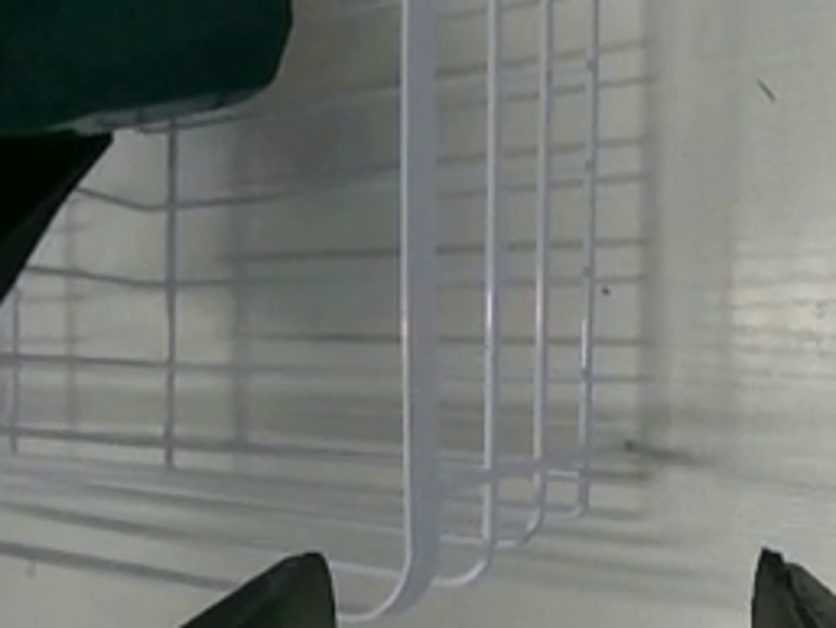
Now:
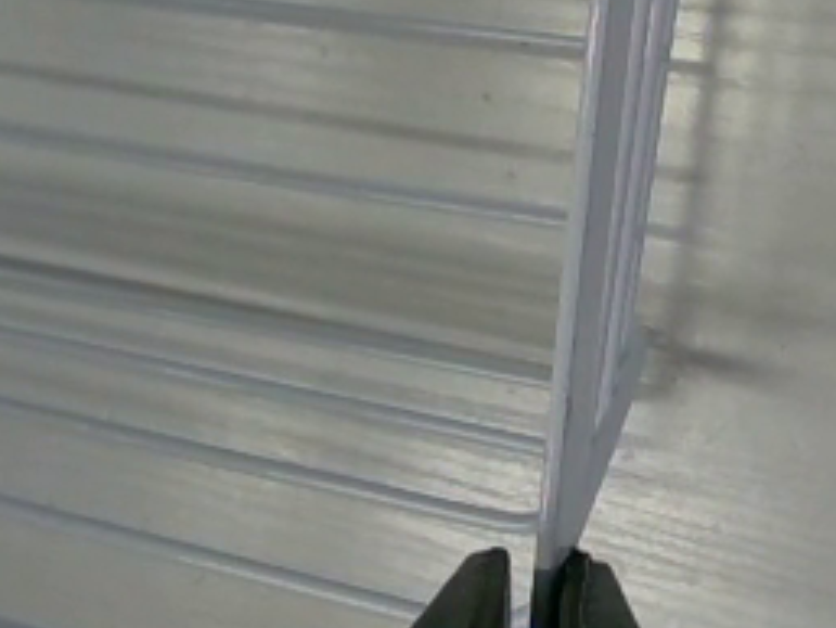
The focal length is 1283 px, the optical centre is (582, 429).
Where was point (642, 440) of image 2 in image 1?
[630, 512]
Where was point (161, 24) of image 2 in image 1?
[365, 300]
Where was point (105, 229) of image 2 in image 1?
[343, 423]
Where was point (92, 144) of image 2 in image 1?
[334, 374]
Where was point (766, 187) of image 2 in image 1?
[680, 343]
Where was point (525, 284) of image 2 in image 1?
[560, 423]
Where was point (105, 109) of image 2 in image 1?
[340, 353]
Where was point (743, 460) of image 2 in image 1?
[690, 517]
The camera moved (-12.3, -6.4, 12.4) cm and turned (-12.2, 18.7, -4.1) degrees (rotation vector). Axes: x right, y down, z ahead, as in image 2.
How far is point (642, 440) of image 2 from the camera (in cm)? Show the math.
In image 1: (630, 512)
Lens distortion: small
With the camera's turn undone = (630, 512) rotated by (12.2, -18.7, 4.1) degrees = (201, 220)
Parallax in x = 201 - 642 = -441 px
Pixels from centre = 201 - 582 = -381 px
Depth = (focal length * move right - pixels from centre * move ahead) / parallax = (1283 * (-12.3) - (-381) * 12.4) / (-441) = (-15780.9 - (-4724.4)) / (-441) = -11056.5 / (-441) = 25.1 cm
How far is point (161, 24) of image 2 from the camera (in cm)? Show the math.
In image 1: (365, 300)
Lens distortion: small
With the camera's turn undone = (365, 300) rotated by (12.2, -18.7, 4.1) degrees = (-112, -58)
Parallax in x = -112 - 161 = -273 px
Pixels from centre = -112 - 582 = -694 px
Depth = (focal length * move right - pixels from centre * move ahead) / parallax = (1283 * (-12.3) - (-694) * 12.4) / (-273) = (-15780.9 - (-8605.6)) / (-273) = -7175.3 / (-273) = 26.3 cm
